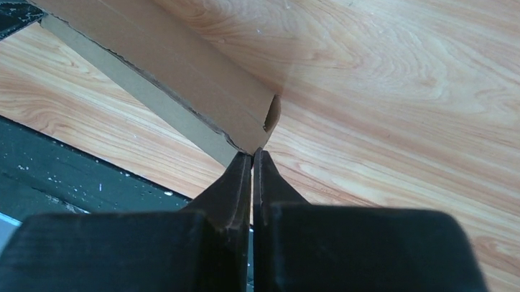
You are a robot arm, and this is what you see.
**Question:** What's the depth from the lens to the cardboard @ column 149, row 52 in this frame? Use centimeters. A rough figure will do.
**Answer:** roughly 15 centimeters

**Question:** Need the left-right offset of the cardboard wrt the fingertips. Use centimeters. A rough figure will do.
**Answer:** 4 centimeters to the left

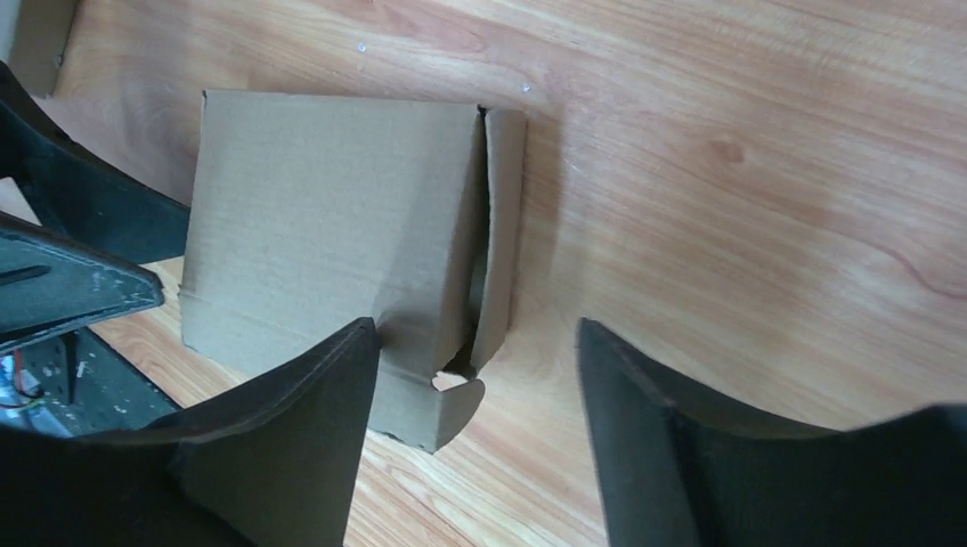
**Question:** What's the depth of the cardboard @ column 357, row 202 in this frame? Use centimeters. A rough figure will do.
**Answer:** roughly 16 centimeters

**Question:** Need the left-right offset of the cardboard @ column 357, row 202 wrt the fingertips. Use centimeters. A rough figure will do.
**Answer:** 3 centimeters to the left

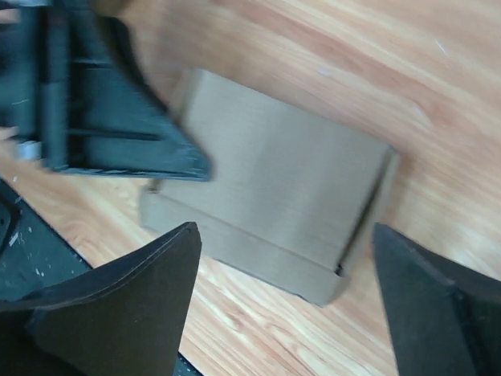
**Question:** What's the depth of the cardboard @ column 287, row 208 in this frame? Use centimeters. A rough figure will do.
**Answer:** roughly 21 centimeters

